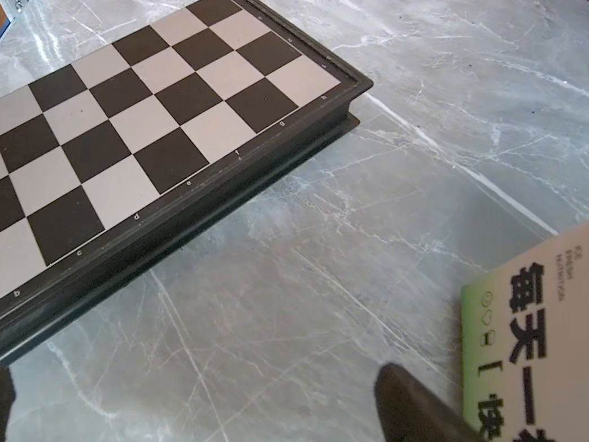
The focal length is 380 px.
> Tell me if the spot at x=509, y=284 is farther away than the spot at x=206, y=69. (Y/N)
N.
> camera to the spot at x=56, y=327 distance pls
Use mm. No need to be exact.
199
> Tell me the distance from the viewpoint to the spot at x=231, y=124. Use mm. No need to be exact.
237
